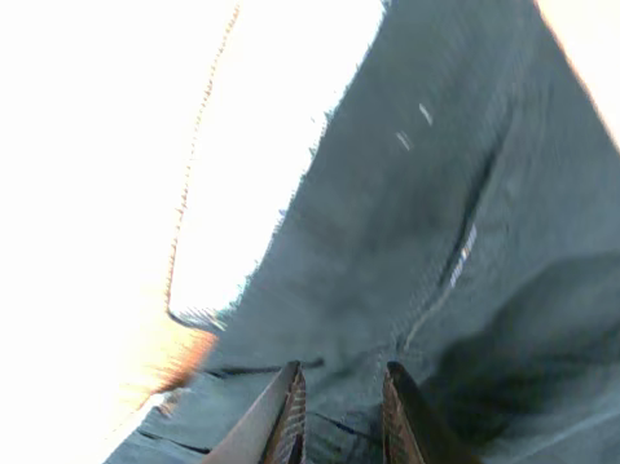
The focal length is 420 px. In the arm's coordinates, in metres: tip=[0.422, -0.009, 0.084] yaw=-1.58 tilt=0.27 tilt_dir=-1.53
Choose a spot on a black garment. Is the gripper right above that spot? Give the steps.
Black garment: at (471, 263)
Going straight down, the gripper lands at: (286, 220)
Offset right in the picture ≈ 0.081 m
Offset up in the picture ≈ -0.022 m
Picture right, in the arm's axes = (cos(yaw), sin(yaw)) = (cos(-1.58), sin(-1.58)) = (-0.009, -1.000)
Picture up, in the arm's axes = (-sin(yaw), cos(yaw)) = (1.000, -0.009)
Move = offset right * picture right + offset up * picture up = 0.081 * (-0.009, -1.000) + (-0.022) * (1.000, -0.009) = (-0.023, -0.081) m
Goal = tip + move = (0.422, -0.009) + (-0.023, -0.081) = (0.399, -0.090) m
Distance to move = sqrt((-0.023)^2 + (-0.081)^2) = 0.084 m
Lined up (within 0.02 m)? 0.084 >= 0.02, so no
